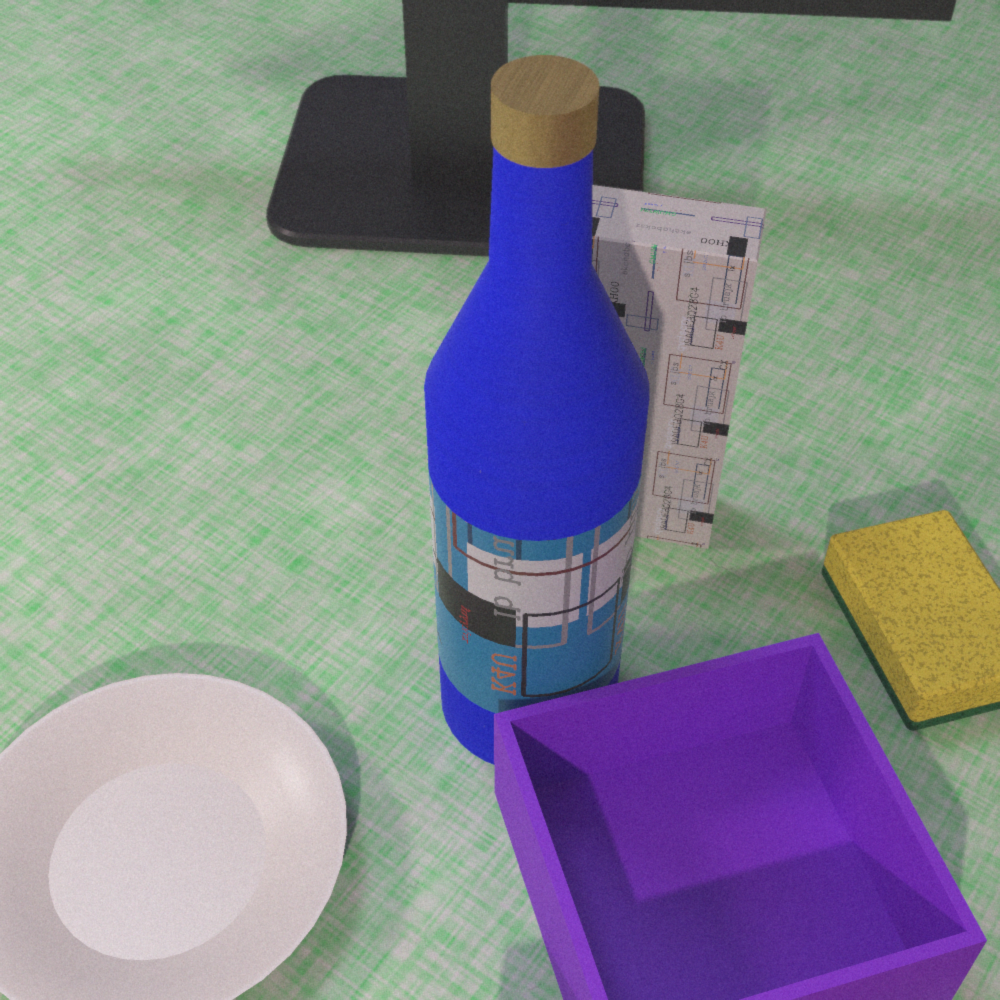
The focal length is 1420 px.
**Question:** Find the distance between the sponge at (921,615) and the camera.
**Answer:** Its depth is about 61cm.

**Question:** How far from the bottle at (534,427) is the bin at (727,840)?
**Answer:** My estimate is 22cm.

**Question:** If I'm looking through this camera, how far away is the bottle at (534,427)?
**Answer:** The depth is 45cm.

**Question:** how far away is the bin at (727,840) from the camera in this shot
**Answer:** I'd estimate 57cm.

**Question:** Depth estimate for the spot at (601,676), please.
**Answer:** About 56cm from the camera.

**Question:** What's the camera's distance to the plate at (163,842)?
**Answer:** Somewhere near 57cm.

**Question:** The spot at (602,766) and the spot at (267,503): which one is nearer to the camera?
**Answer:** The spot at (602,766), it seems.

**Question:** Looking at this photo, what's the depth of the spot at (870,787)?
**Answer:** Looks like 54cm.

